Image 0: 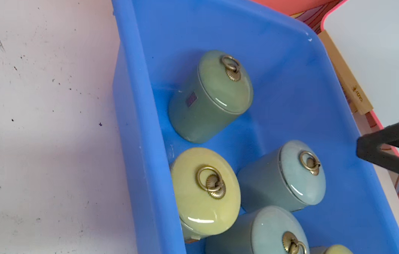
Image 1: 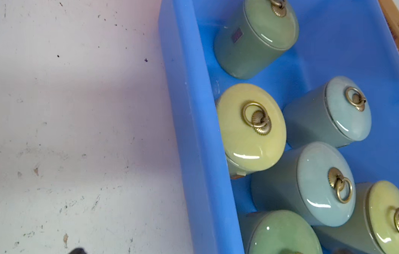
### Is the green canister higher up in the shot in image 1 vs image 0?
yes

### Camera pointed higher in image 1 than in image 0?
no

